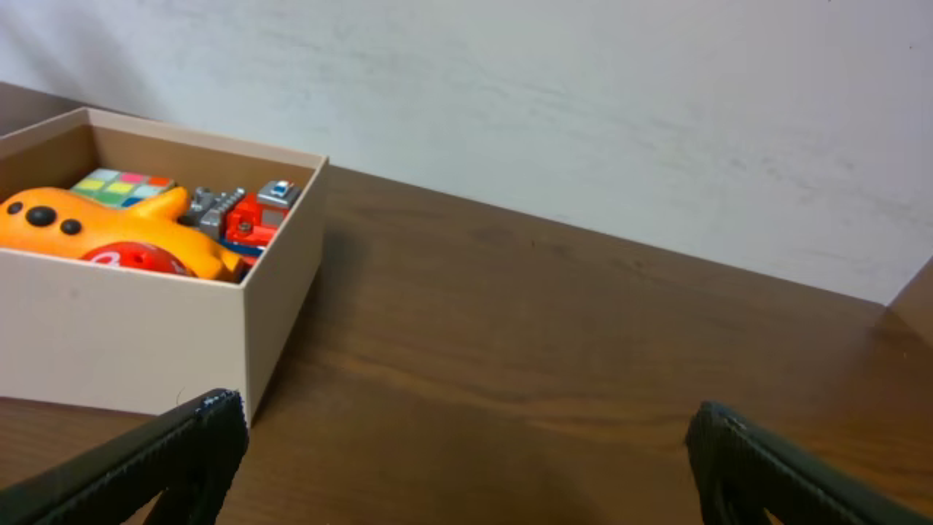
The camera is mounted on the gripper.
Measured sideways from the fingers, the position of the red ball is 170 mm to the left.
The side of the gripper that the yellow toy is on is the left.
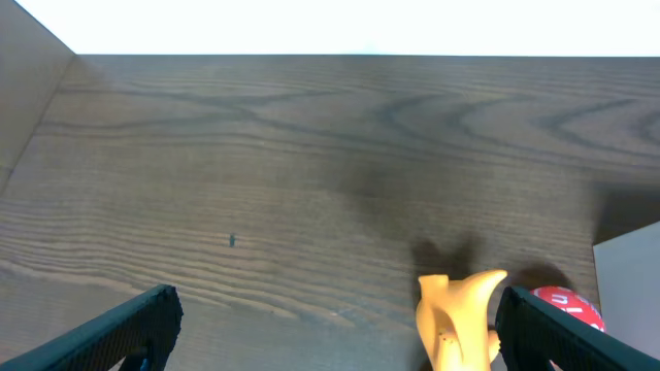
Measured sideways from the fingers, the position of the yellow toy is 100 mm to the right.
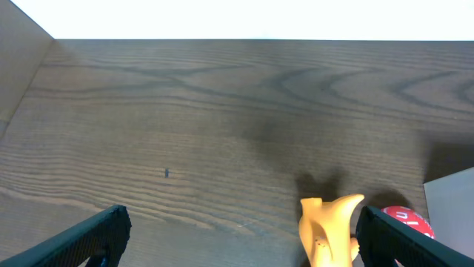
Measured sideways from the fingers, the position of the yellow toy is 102 mm to the right.
